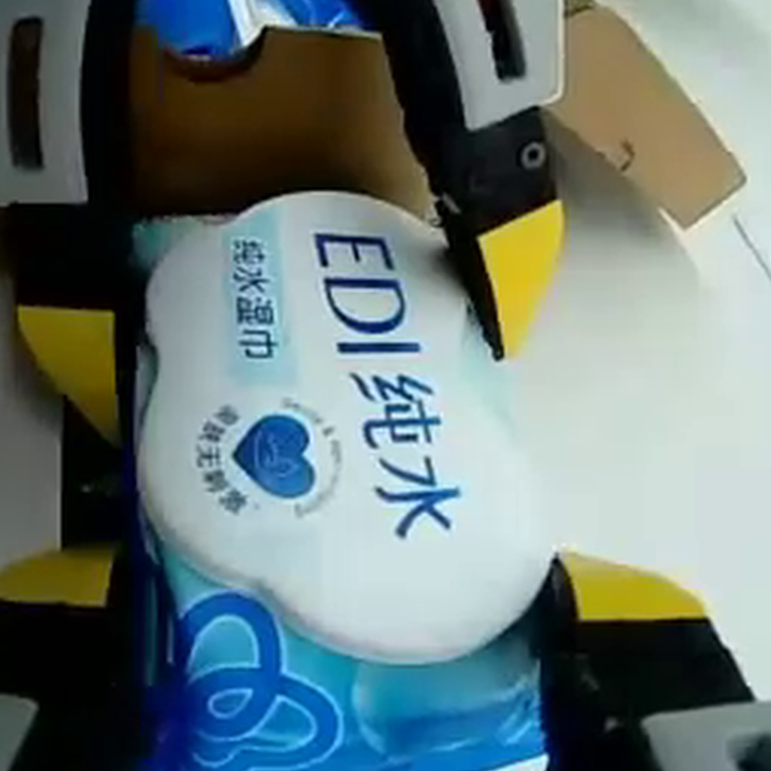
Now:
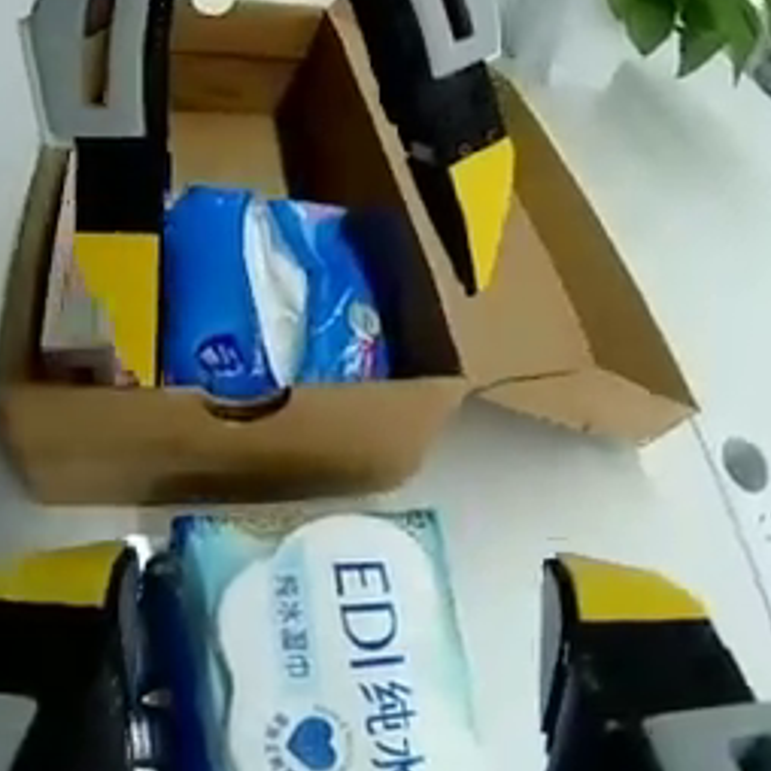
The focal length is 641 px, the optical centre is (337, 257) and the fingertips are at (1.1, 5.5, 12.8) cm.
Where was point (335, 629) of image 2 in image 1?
[316, 304]
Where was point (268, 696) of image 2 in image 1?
[210, 381]
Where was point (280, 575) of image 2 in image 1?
[242, 239]
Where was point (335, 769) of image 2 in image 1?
[313, 496]
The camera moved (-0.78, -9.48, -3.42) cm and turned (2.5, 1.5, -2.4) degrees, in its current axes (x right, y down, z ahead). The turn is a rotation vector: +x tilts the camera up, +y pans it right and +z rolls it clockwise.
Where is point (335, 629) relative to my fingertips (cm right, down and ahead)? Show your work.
In image 1: (316, 304)
Lens distortion: too large to triangulate
Depth by eye ≈ 16.7 cm
Right of the camera ≈ -0.1 cm
Down from the camera ≈ 11.0 cm
Offset = (right, down, depth) - fingertips = (-0.1, 11.0, 16.7) - (1.1, 5.5, 12.8) = (-1.2, 5.5, 3.9) cm
Between the fingers? no
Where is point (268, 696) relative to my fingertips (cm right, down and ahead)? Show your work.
In image 1: (210, 381)
Lens distortion: too large to triangulate
Depth by eye ≈ 14.6 cm
Right of the camera ≈ -1.9 cm
Down from the camera ≈ 12.1 cm
Offset = (right, down, depth) - fingertips = (-1.9, 12.1, 14.6) - (1.1, 5.5, 12.8) = (-3.0, 6.6, 1.8) cm
Between the fingers? no
